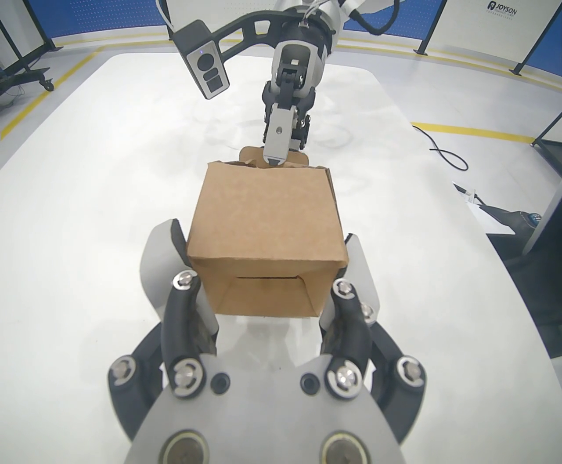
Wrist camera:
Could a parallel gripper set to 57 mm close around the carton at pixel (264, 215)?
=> No
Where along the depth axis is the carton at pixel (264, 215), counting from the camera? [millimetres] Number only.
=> 116
